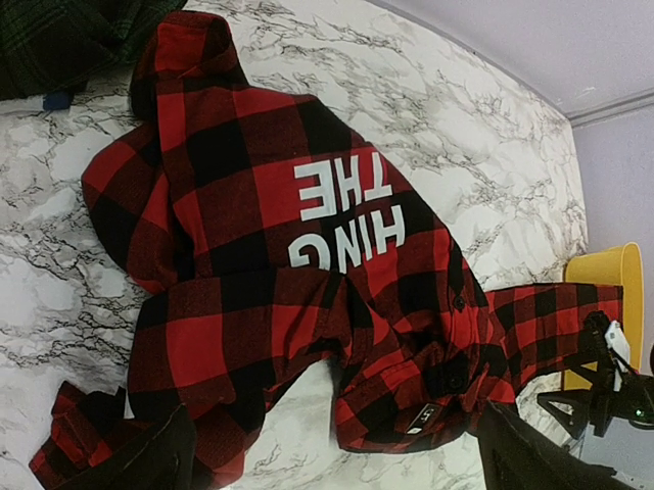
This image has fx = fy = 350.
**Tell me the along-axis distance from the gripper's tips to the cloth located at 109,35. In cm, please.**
To be level with the cloth located at 109,35, the gripper must still advance 15.2 cm.

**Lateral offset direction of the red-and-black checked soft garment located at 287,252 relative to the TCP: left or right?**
To reach the red-and-black checked soft garment located at 287,252, the hand has to go left.

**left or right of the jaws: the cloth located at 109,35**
To bring the tool in line with the cloth located at 109,35, nudge it left.

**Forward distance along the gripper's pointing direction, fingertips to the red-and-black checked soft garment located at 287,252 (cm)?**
Along the tool axis, the red-and-black checked soft garment located at 287,252 sits beyond the tool tip by 13.2 cm.

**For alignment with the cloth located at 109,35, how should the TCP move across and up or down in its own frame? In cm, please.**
In the end effector's frame, pointing the fingers straight at the cloth located at 109,35 calls for a shift of 15.4 cm left and 15.1 cm up.

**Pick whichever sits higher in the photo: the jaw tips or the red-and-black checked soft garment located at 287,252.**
The red-and-black checked soft garment located at 287,252 is higher in the photo.

